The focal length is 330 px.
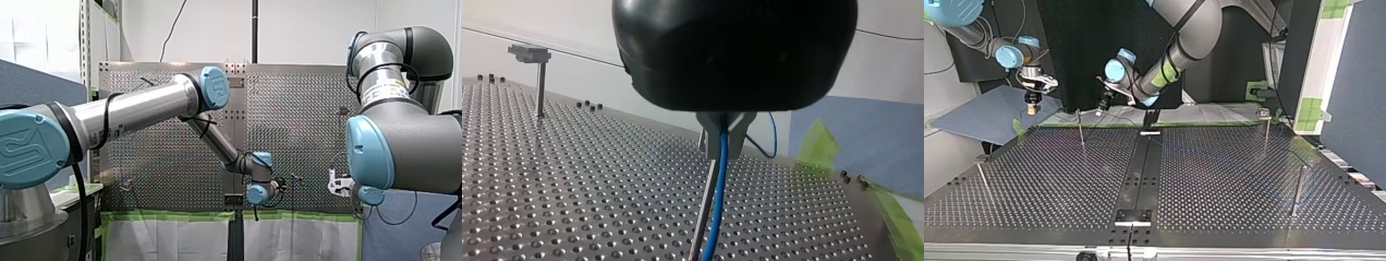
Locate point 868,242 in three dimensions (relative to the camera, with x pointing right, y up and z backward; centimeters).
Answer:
(19.6, -11.8, -38.1)

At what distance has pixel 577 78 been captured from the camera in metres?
1.214

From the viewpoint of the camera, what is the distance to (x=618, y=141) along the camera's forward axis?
0.525 meters

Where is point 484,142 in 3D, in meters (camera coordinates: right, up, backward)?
(-0.268, -0.003, -0.420)

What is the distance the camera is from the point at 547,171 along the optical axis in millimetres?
384

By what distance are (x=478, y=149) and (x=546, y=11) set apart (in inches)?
49.65

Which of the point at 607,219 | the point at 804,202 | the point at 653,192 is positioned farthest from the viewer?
the point at 804,202

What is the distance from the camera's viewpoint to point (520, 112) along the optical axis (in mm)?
557

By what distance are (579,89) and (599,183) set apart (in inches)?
36.65

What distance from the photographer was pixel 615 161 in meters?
0.453

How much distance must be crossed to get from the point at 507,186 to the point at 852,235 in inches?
15.12

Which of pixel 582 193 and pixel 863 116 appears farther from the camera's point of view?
pixel 863 116

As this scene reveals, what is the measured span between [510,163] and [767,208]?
0.310 metres

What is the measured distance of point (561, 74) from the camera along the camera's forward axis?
1226 millimetres

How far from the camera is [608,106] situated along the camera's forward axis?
1.214 m

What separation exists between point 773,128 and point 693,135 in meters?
0.482

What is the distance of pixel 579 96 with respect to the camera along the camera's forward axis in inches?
48.55

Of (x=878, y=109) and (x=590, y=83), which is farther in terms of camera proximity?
(x=590, y=83)

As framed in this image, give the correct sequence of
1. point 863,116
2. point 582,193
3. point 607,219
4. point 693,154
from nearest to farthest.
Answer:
point 607,219 → point 582,193 → point 693,154 → point 863,116

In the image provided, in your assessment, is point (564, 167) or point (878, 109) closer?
point (564, 167)

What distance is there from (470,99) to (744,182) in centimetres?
48.4

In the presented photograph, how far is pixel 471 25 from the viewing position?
4.193 ft

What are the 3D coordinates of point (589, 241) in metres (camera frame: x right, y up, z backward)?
(-0.092, -0.085, -0.283)
